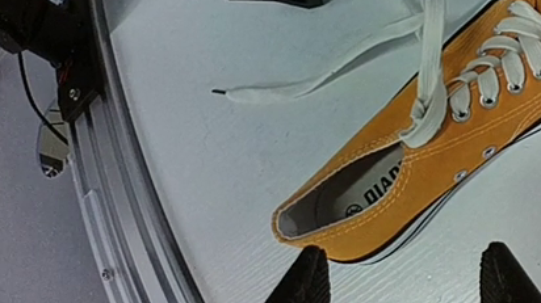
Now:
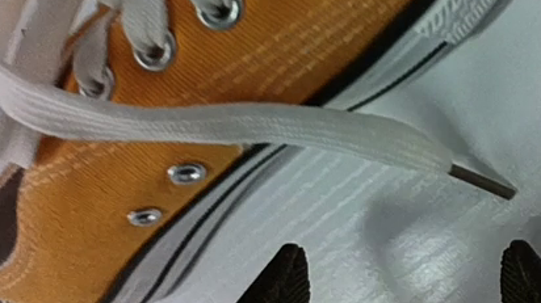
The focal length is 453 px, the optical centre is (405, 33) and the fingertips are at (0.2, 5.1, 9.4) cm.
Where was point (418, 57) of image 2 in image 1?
out of view
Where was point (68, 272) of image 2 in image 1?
[399, 214]
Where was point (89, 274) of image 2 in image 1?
[403, 217]
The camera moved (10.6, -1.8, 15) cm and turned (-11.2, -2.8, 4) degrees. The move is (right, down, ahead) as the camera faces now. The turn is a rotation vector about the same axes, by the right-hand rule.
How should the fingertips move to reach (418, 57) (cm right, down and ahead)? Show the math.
Match in image 1: out of view, so can't triangulate
Depth ≈ 10.4 cm
Right of the camera = (x - centre x) * depth / focal length = (418 - 405) * 10.4 / 453 = 0.3 cm
Down from the camera = (y - centre y) * depth / focal length = (57 - 33) * 10.4 / 453 = 0.6 cm
From the fingertips = (right, down, depth) - fingertips = (0.3, 0.6, 10.4) - (0.2, 5.1, 9.4) = (0.1, -4.5, 1.0) cm
Would the fingertips close on that exact spot? no
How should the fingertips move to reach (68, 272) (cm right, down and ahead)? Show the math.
Match in image 1: (399, 214)
Lens distortion: too large to triangulate
Depth ≈ 8.9 cm
Right of the camera ≈ -9.3 cm
Down from the camera ≈ 6.6 cm
From the fingertips = (right, down, depth) - fingertips = (-9.3, 6.6, 8.9) - (0.2, 5.1, 9.4) = (-9.5, 1.5, -0.5) cm
Would the fingertips close on that exact spot? no
